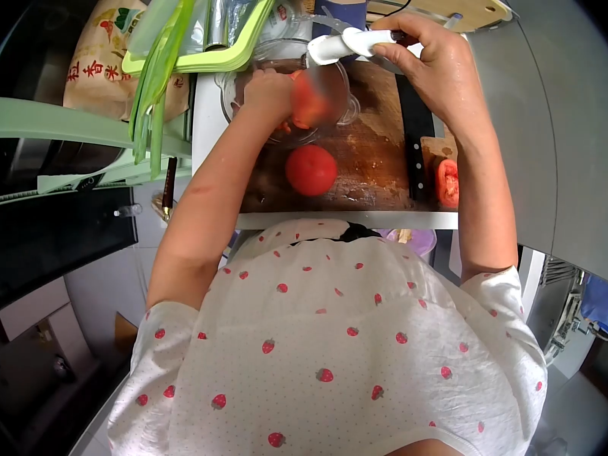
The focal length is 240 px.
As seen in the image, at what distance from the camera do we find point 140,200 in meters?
1.20

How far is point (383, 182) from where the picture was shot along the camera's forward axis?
15.87 inches

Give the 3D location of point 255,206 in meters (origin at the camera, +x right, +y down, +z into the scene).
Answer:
(-0.088, -0.040, 0.422)

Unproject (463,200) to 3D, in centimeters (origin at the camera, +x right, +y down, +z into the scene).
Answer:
(17.2, -3.1, 21.0)

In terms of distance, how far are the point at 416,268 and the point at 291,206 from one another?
25.8 centimetres

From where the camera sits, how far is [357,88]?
0.37m

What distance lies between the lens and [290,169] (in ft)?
1.16

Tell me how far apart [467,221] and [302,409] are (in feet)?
0.78

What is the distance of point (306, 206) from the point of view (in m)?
0.42

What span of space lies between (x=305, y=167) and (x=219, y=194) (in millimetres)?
159

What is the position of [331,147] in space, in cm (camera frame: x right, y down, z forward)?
(4.8, -14.2, 39.4)

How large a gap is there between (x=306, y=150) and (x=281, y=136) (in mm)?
70

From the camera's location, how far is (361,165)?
0.40m

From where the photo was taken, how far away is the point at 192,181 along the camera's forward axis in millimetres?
226

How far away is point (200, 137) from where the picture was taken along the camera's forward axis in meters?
0.41

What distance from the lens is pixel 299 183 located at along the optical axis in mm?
352
